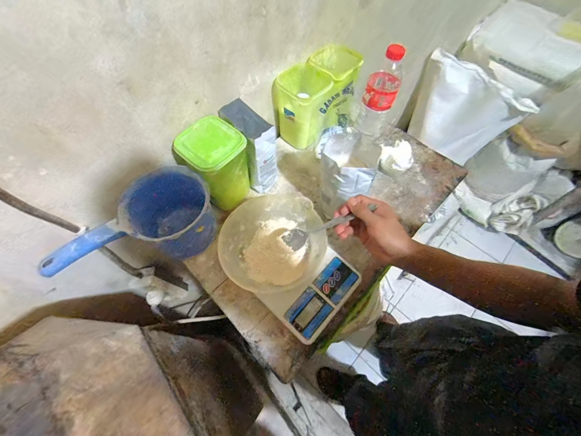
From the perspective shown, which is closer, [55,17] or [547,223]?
[55,17]

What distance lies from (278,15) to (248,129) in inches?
7.79

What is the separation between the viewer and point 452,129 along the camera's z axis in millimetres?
1194

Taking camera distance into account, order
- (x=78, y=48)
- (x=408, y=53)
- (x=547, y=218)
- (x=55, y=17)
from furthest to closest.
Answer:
(x=547, y=218) → (x=408, y=53) → (x=78, y=48) → (x=55, y=17)

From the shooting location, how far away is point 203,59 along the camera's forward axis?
1.296ft

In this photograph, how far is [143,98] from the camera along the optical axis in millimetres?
367

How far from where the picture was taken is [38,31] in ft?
0.85

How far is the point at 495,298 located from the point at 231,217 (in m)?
0.43

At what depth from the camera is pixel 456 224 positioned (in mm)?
1521

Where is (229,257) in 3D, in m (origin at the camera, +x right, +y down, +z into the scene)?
(-0.104, 0.068, 0.449)

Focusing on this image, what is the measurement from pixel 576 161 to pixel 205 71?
1.85 metres

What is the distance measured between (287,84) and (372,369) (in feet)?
3.87

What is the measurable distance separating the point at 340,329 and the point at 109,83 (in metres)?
0.58

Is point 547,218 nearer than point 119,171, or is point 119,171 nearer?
point 119,171

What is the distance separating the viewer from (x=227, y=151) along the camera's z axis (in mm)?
426

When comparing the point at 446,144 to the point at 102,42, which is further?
the point at 446,144

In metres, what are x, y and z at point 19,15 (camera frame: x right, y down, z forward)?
(-0.257, -0.192, 0.245)

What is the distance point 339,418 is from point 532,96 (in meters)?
1.76

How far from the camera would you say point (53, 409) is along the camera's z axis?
0.883 feet

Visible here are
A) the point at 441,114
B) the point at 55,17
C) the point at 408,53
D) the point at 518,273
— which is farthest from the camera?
the point at 441,114

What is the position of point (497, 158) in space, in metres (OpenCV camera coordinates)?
(1.062, -0.308, 1.348)

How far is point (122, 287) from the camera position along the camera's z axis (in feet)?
1.92

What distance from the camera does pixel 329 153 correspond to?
508mm
